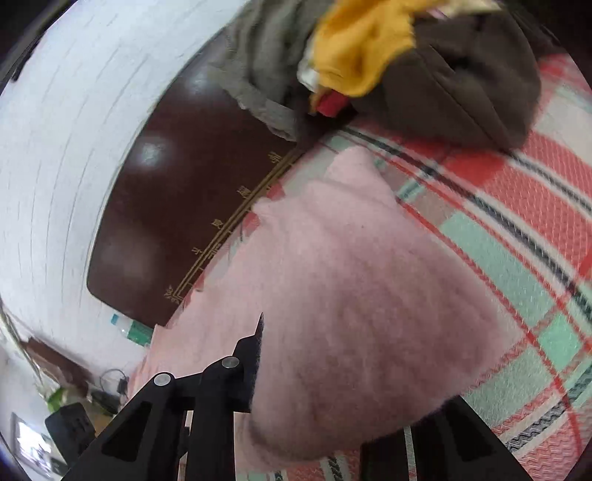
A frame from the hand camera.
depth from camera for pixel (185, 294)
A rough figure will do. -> 46 centimetres
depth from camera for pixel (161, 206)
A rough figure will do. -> 34 centimetres
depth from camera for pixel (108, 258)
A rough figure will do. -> 37 centimetres
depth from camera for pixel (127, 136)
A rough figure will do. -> 27 centimetres
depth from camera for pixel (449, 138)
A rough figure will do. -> 11 centimetres
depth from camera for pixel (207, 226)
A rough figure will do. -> 38 centimetres
